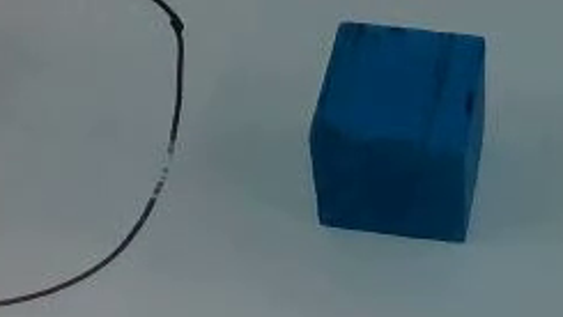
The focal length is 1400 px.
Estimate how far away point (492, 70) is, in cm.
52.1
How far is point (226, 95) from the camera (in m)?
0.512
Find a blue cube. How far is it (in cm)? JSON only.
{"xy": [398, 116], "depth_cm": 43.7}
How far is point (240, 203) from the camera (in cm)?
48.0
